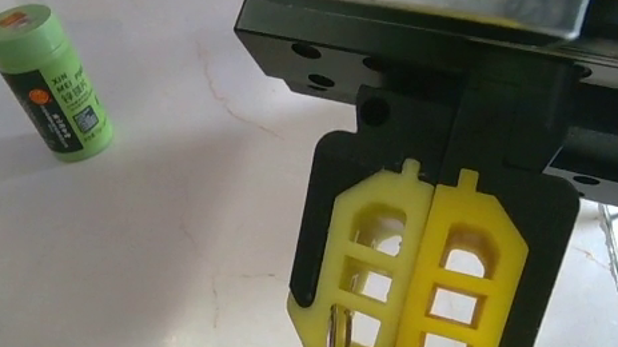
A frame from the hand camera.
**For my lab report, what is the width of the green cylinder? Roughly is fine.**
5 cm

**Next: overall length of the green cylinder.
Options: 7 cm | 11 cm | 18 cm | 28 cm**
11 cm

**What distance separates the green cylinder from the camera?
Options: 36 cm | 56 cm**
36 cm

